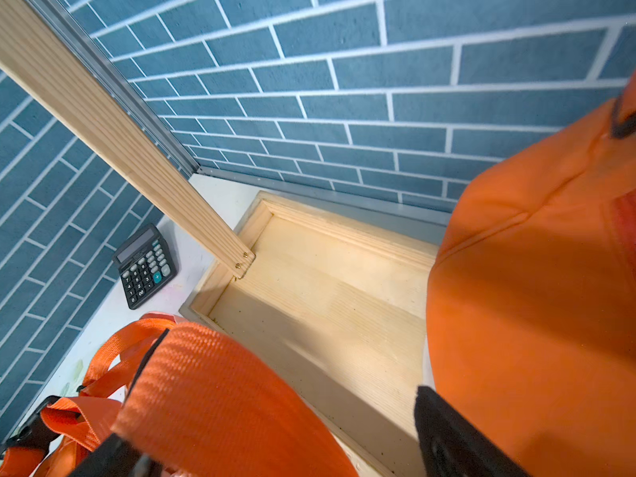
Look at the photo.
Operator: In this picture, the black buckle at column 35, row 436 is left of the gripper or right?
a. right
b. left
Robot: b
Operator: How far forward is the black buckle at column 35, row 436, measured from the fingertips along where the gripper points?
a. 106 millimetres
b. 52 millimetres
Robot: a
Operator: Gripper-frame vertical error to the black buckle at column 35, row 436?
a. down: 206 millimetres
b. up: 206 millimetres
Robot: a
